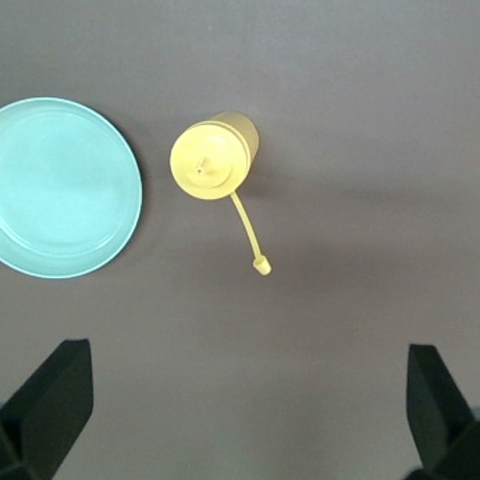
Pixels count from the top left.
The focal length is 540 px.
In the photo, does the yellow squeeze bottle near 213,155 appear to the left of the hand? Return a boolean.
true
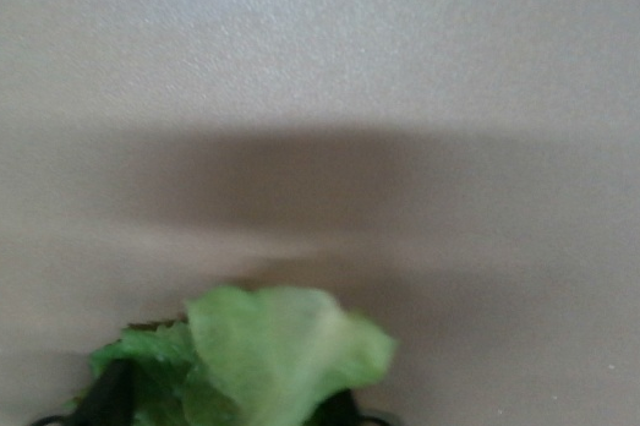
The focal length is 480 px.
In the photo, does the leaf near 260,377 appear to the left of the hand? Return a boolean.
false
